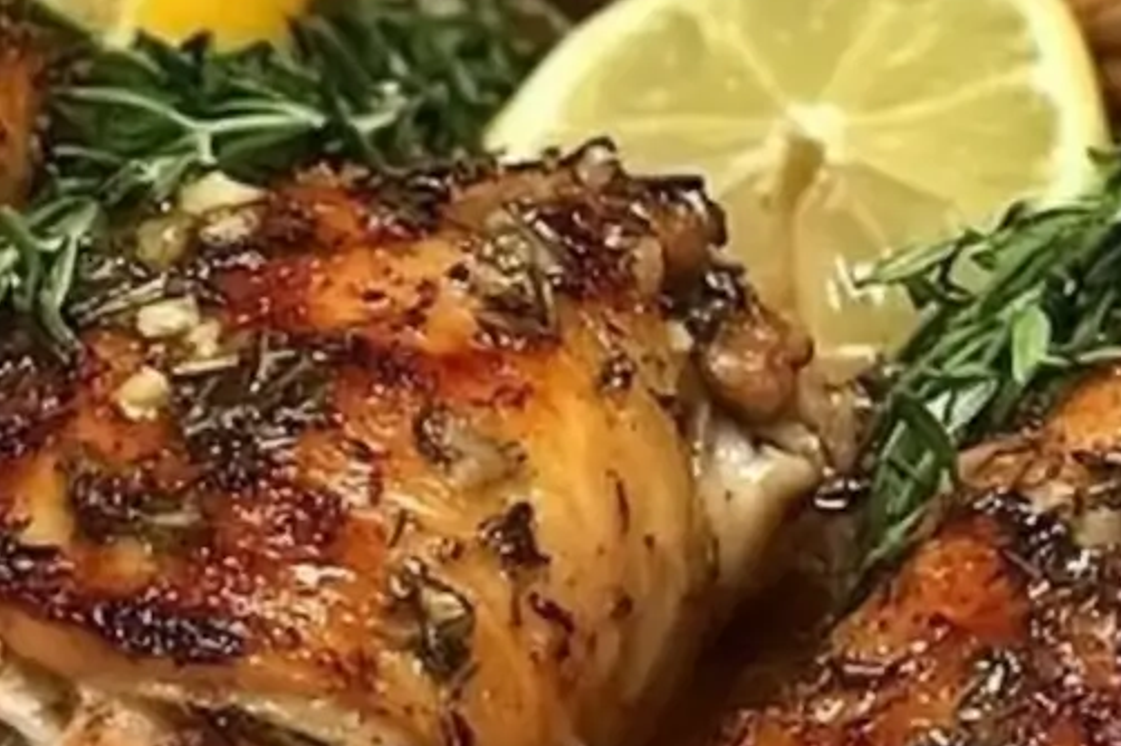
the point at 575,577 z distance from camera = 55.7 cm
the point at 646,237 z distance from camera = 58.6 cm
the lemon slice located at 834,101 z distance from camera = 64.3 cm
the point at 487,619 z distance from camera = 54.9 cm
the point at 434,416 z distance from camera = 56.0 cm
